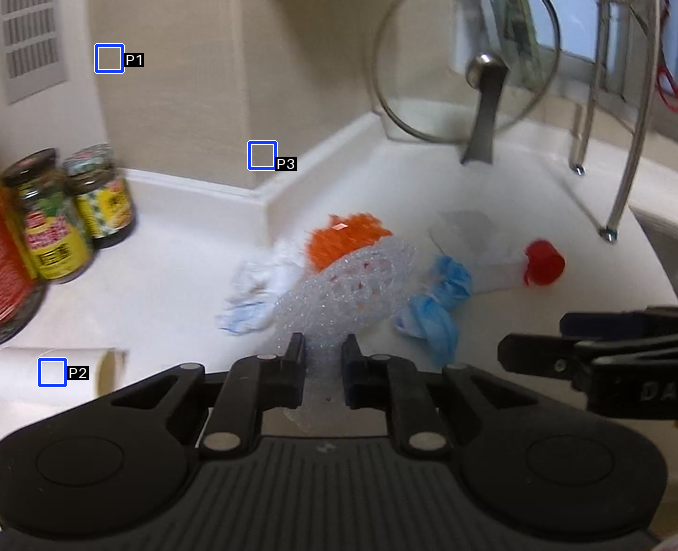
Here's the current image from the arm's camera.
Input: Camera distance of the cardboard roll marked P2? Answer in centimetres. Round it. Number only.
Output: 17
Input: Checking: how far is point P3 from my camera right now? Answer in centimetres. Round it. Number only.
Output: 28
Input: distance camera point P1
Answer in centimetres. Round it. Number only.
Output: 25
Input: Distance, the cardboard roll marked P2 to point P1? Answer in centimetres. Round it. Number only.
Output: 31
